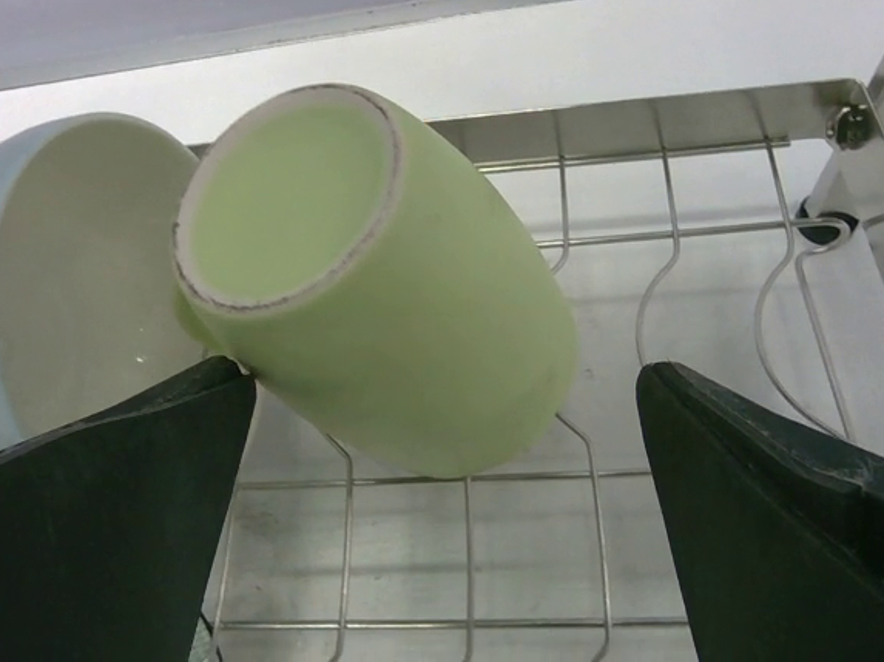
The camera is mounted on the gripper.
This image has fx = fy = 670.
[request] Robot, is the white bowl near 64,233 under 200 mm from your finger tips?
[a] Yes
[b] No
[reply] a
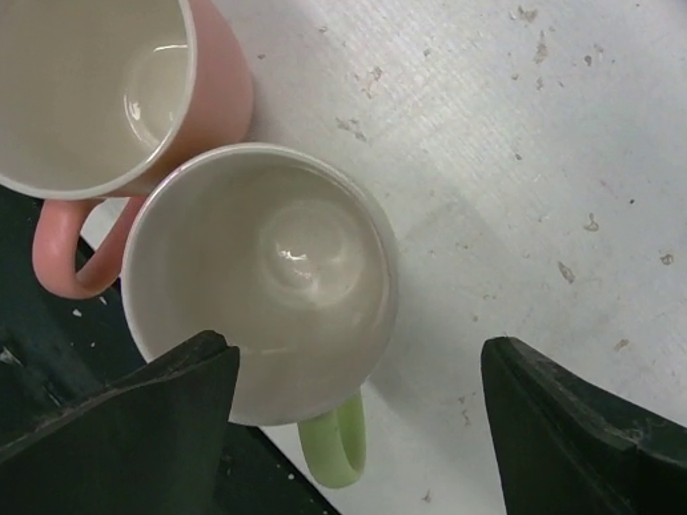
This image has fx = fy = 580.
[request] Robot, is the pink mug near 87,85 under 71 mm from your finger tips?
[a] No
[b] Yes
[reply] a
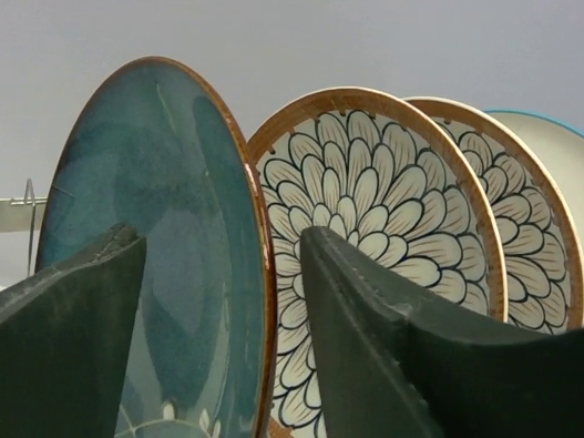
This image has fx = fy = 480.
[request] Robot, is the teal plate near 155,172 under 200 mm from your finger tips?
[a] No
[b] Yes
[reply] b
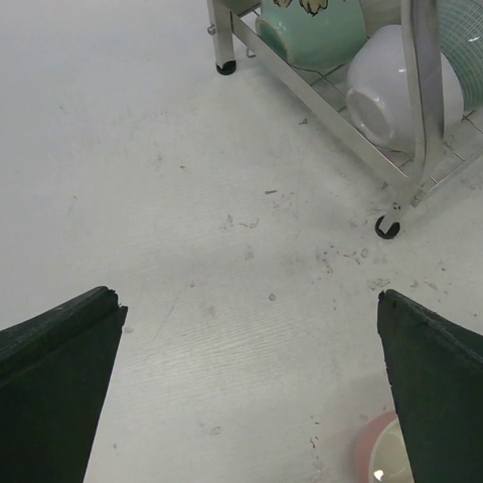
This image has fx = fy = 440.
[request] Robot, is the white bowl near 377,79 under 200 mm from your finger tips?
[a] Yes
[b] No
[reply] b
